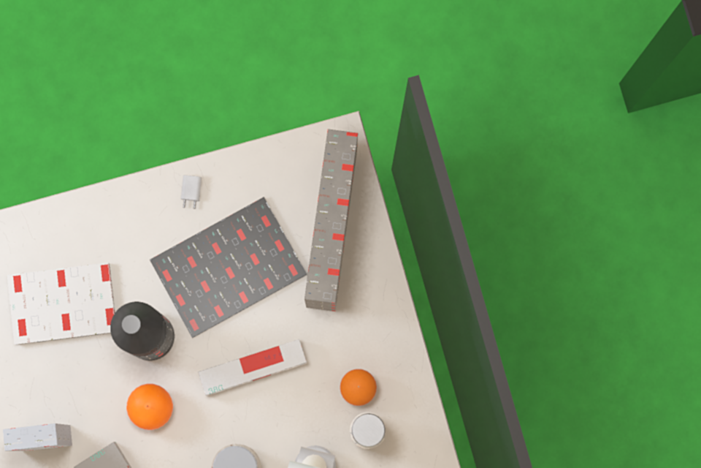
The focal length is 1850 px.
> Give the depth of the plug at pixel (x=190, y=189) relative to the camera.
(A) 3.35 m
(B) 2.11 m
A
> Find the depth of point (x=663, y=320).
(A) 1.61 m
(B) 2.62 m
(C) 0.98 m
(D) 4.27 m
D
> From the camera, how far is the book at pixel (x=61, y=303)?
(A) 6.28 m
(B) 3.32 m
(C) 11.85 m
B
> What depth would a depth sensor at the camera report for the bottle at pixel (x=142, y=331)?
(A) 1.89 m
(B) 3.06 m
B
